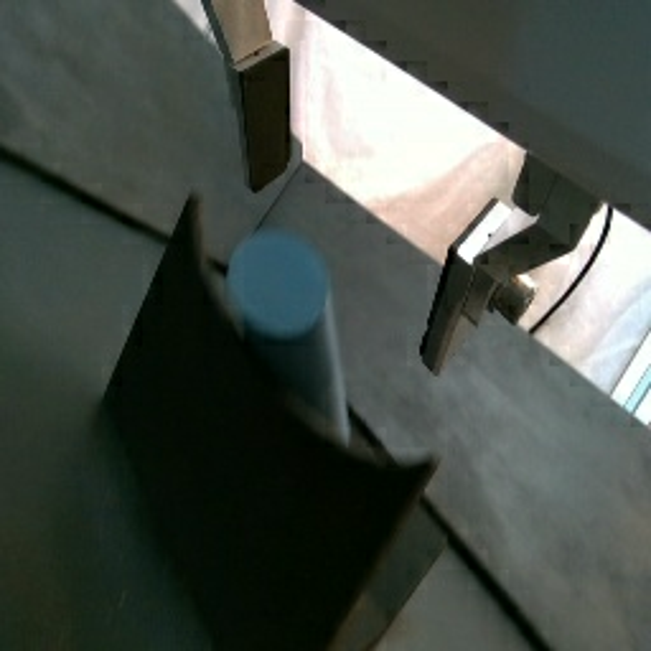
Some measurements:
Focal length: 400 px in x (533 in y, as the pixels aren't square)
(1) What's the distance between point x=80, y=26 and point x=471, y=148 in cm? Tell me briefly.
Solution: Looks like 47.9 centimetres.
(2) In this picture, how far from the camera is point x=24, y=542 in cm? Tell me briefly.
Solution: The camera is 10.4 centimetres from point x=24, y=542.
(3) How far is point x=176, y=301 from me, looking through this camera in cm? Tell me briefly.
Solution: Maybe 15.1 centimetres.
